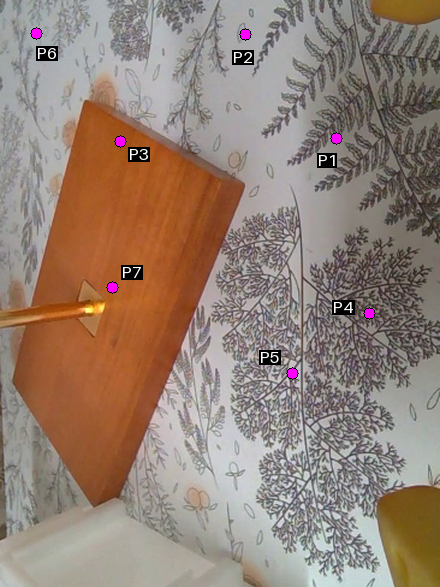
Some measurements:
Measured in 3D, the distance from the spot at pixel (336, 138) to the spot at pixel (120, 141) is 4.7 inches.
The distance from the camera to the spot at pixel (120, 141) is 9.7 inches.
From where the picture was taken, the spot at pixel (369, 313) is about 7.1 inches away.
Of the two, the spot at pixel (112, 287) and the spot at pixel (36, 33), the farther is the spot at pixel (36, 33).
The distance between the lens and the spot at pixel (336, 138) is 7.2 inches.
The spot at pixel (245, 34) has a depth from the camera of 8.2 inches.
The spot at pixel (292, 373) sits 8.2 inches from the camera.
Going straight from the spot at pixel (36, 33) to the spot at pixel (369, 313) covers 12.3 inches.
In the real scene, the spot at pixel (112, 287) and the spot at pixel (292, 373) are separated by 4.4 inches, point to point.
